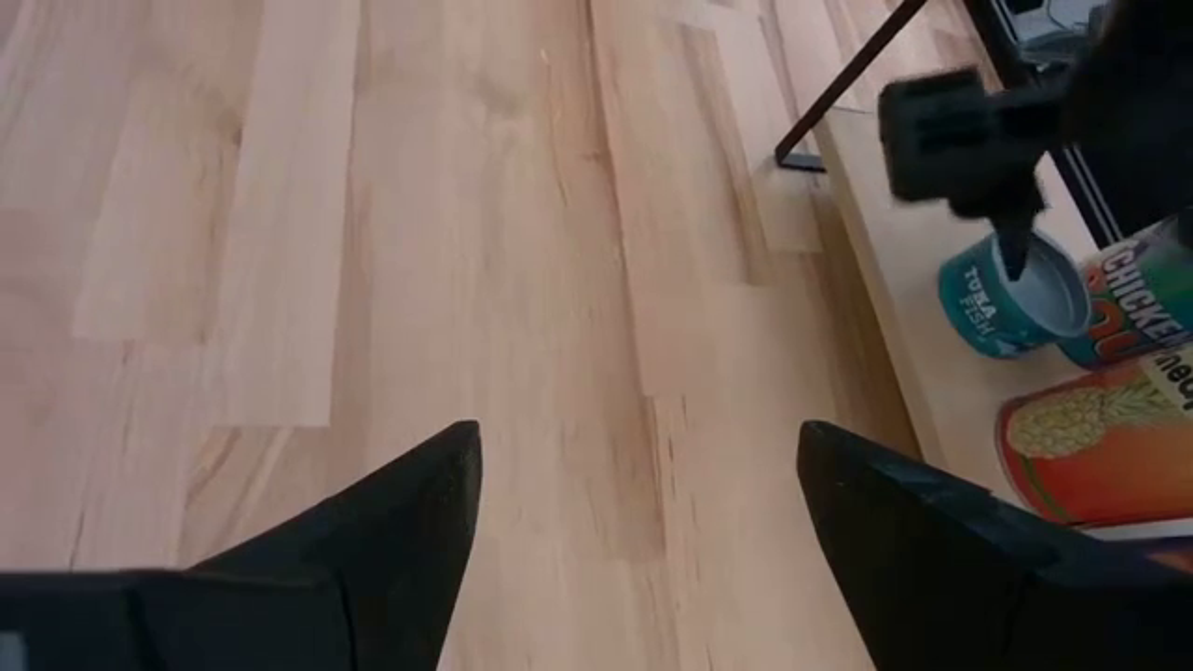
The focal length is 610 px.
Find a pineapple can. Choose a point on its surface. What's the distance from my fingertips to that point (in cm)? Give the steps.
Where the fingertips would meet: at (650, 443), depth ~ 10.9 cm
Pineapple can: at (1095, 437), depth ~ 25.2 cm
Forward = object depth - fingertip depth = 25.2 - 10.9 = 14.3 cm
Right of the fingertips ~ 20.2 cm
Down from the fingertips ~ 2.2 cm
Distance = sqrt(forward**2 + right**2 + down**2) = sqrt(14.3**2 + 20.2**2 + 2.2**2) = 24.8 cm
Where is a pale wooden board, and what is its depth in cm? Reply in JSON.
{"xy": [284, 241], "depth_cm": 26.7}
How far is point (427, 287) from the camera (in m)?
0.280
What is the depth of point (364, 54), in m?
0.321
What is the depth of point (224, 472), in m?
0.225
